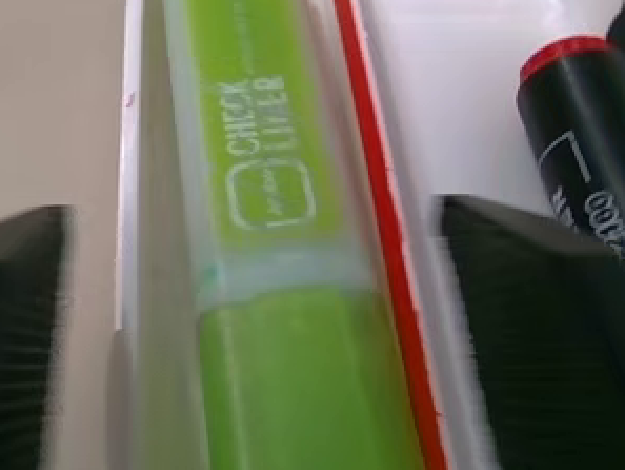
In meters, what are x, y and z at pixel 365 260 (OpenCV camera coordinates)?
(0.007, 0.003, 0.123)

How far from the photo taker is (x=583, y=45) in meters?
0.145

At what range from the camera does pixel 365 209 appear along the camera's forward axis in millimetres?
138

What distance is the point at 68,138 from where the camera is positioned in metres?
0.150

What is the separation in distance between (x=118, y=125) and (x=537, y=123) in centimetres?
7.5

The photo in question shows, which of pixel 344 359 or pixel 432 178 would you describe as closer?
pixel 344 359

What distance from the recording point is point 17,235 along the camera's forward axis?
0.284 feet

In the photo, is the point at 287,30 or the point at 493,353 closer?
the point at 493,353

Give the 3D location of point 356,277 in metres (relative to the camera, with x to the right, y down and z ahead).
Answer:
(0.006, 0.006, 0.120)

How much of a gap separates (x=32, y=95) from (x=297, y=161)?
0.061 metres

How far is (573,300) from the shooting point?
8.4 centimetres

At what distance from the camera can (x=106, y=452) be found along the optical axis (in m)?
0.120

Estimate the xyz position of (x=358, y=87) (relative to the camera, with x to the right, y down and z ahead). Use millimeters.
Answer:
(8, -26, 149)

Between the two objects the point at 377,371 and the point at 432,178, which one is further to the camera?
the point at 432,178

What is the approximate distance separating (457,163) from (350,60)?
2.7cm

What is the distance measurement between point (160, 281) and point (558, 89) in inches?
2.88

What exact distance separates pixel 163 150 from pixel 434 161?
5.0 centimetres

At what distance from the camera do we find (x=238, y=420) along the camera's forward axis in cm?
10.8

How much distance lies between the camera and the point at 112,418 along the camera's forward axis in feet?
0.404

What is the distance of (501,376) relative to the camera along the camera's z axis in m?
0.102
